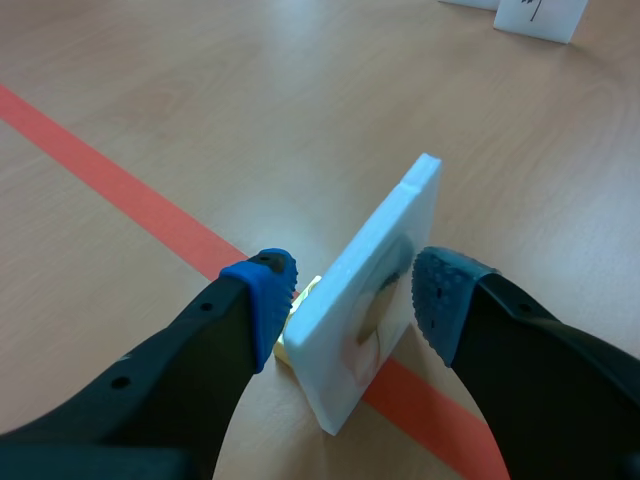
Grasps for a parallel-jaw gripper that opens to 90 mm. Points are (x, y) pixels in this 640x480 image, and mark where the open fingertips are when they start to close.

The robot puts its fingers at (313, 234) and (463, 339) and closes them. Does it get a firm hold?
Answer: Yes

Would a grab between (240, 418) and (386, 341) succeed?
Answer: No

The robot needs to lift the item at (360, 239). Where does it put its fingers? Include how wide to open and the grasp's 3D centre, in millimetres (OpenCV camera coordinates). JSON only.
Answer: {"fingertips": [[334, 221], [418, 405]], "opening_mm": 60, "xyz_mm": [13, 14, 110]}

